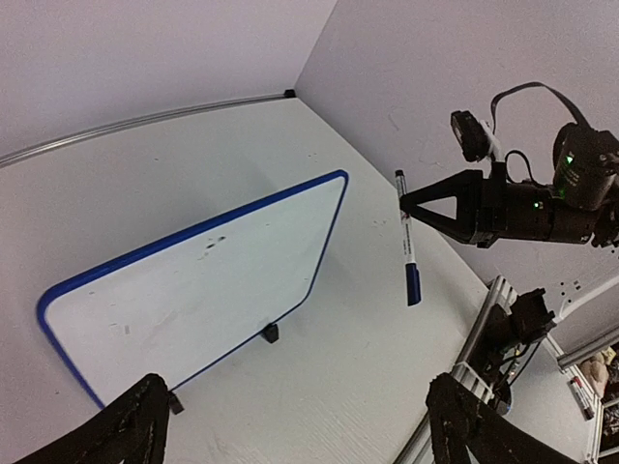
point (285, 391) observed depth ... 37.9 cm
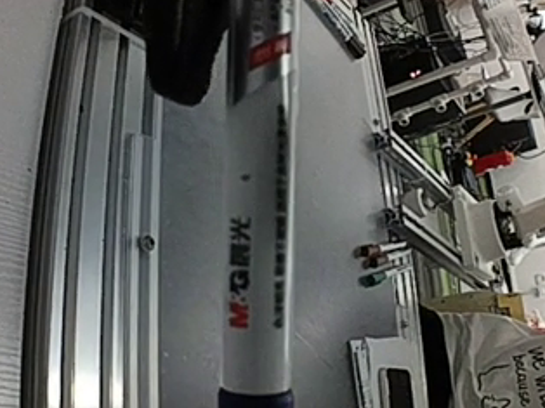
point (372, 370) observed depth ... 62.1 cm
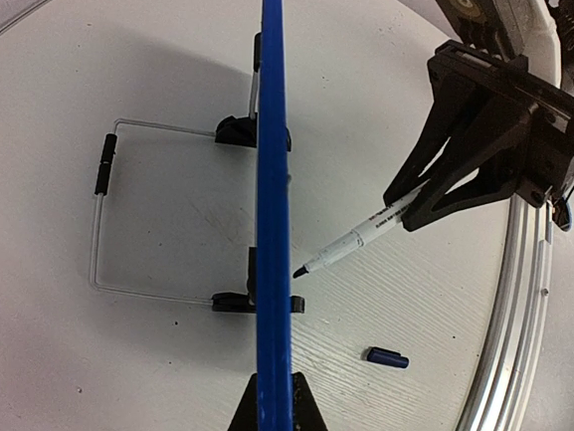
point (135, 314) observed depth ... 24.0 cm
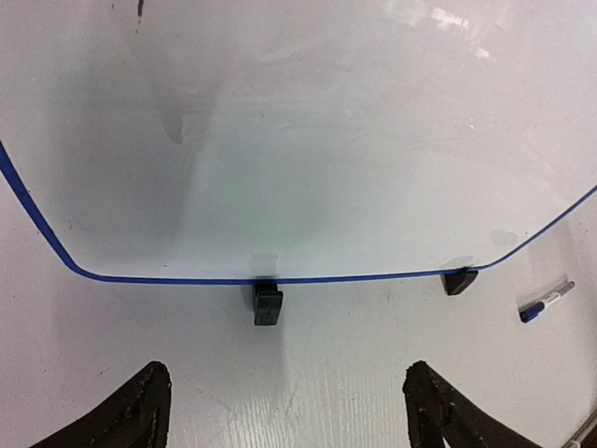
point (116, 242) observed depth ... 12.4 cm
